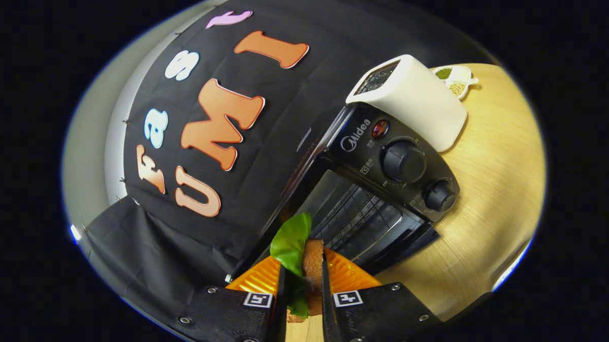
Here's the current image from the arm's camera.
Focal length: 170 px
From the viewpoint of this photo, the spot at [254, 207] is 0.718 meters away.
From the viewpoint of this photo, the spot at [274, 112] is 0.539 meters away.
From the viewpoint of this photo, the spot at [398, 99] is 0.174 meters away.
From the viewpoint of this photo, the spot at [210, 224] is 0.796 meters away.
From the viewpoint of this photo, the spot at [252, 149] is 0.600 meters away.
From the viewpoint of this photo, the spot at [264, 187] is 0.668 meters away.
